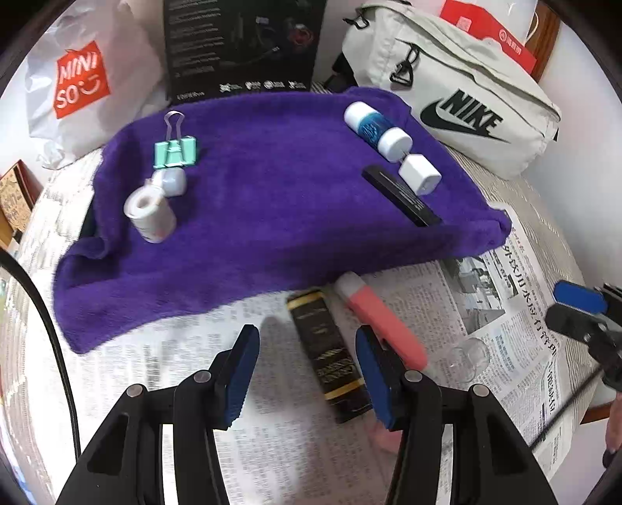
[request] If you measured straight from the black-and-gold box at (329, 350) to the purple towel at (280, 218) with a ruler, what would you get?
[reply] 3.8 inches
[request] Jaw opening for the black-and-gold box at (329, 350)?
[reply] 0.9 inches
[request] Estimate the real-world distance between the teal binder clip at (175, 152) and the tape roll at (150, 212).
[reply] 3.5 inches
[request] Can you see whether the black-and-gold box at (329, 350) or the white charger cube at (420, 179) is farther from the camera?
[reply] the white charger cube
